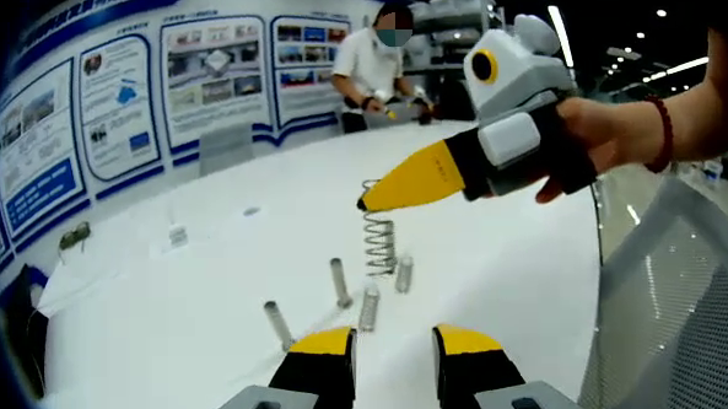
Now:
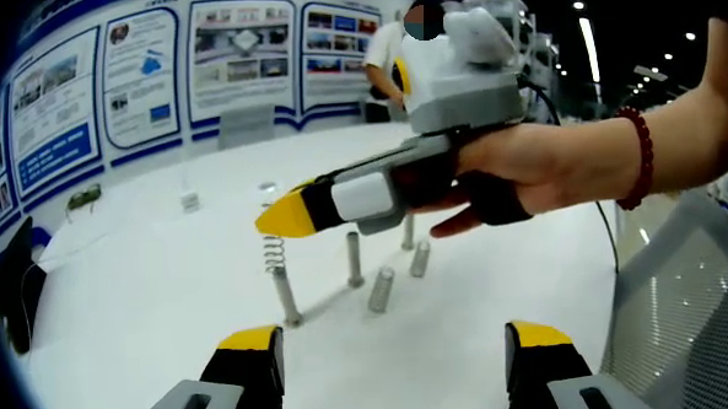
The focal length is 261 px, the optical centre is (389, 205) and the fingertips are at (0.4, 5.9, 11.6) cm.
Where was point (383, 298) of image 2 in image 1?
[371, 316]
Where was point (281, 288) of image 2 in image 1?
[274, 319]
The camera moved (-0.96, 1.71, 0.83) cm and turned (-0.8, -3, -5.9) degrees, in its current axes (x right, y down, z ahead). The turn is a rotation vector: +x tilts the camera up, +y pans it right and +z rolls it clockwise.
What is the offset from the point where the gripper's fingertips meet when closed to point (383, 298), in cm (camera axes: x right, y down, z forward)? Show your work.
In image 1: (371, 316)
Lens distortion: too large to triangulate
Depth by eye ≈ 23.3 cm
Right of the camera ≈ -0.6 cm
Down from the camera ≈ 8.7 cm
From the fingertips = (right, down, depth) - fingertips = (-0.6, 8.7, 23.3) - (0.4, 5.9, 11.6) = (-1.0, 2.8, 11.7) cm
Would closing now pinch that exact spot? no
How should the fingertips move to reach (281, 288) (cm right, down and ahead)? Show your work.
In image 1: (274, 319)
Lens distortion: too large to triangulate
Depth by eye ≈ 18.2 cm
Right of the camera ≈ -8.3 cm
Down from the camera ≈ 6.4 cm
From the fingertips = (right, down, depth) - fingertips = (-8.3, 6.4, 18.2) - (0.4, 5.9, 11.6) = (-8.7, 0.5, 6.6) cm
Would closing now pinch that exact spot? no
